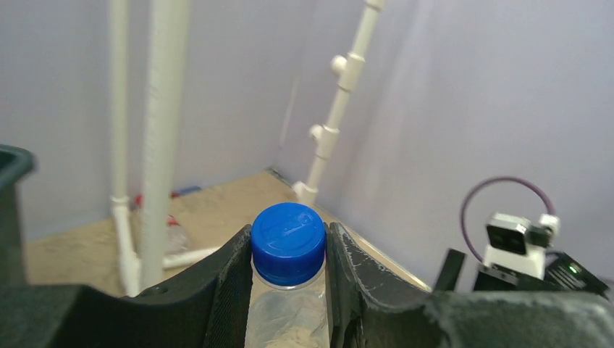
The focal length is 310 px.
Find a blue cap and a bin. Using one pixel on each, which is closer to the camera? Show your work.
Blue cap: at (288, 235), depth ≈ 11.9 cm
Bin: at (16, 157), depth ≈ 29.4 cm
Compare the depths: 11.9 < 29.4
Answer: blue cap
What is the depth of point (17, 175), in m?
0.28
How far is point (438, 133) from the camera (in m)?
0.75
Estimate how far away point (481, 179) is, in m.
0.71
